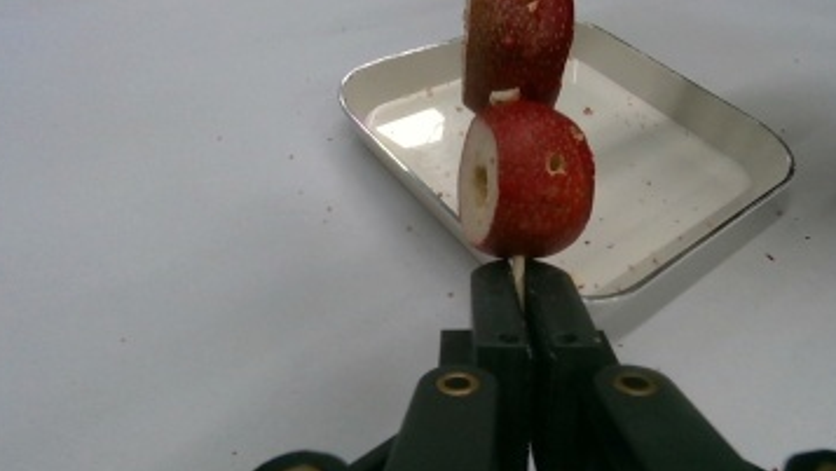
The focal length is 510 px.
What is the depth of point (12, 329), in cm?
14.7
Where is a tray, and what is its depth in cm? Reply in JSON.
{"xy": [691, 162], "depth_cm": 22.5}
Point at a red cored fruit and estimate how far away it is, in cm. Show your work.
Position in the image: (528, 162)
Opposite edges: (526, 101), (526, 256)
Size in pixels = 256 - 101 = 155 px
Physical size: about 2.9 cm
Depth = focal length * physical size / size in pixels = 510 * 2.9 / 155 = 9.5 cm
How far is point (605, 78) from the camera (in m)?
0.264
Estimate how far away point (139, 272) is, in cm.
16.3
